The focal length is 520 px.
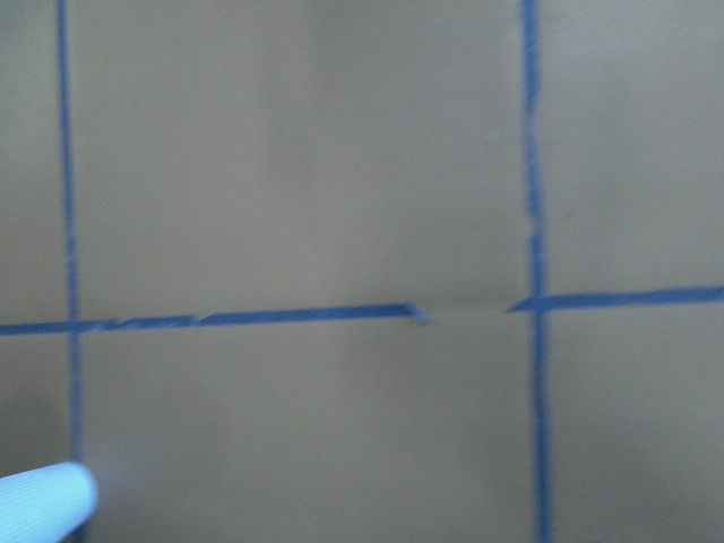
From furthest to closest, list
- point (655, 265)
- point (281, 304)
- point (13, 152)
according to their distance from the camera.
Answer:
point (13, 152)
point (281, 304)
point (655, 265)

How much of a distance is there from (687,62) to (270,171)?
298 millimetres

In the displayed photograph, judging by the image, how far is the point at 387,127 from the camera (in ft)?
1.278

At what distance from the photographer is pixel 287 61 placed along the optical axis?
41.1 cm

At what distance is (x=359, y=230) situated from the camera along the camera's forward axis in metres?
0.395

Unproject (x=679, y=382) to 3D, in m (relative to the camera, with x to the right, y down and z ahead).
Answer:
(0.203, 0.073, 0.335)

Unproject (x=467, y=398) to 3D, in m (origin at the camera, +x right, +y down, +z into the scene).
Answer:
(0.074, 0.092, 0.373)

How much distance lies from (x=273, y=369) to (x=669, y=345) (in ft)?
0.924

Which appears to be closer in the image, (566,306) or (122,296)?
(566,306)

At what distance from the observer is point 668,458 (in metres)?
0.337

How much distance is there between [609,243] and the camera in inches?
13.66

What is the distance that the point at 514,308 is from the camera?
36.4 cm

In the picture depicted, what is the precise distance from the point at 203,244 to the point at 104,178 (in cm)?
11.5

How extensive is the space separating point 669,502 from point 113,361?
1.438ft

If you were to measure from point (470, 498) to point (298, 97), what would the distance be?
12.81 inches

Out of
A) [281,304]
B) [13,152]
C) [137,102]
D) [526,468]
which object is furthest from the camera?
[13,152]

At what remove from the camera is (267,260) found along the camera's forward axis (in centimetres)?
41.6

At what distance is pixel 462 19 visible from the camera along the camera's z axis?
37.4 centimetres

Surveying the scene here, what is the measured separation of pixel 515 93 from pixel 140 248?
32.6 centimetres

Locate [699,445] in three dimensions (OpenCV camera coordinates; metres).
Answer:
(0.214, 0.112, 0.332)

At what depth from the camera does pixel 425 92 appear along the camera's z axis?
0.381 meters

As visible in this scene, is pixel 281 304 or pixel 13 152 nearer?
pixel 281 304

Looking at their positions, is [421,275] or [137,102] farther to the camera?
[137,102]
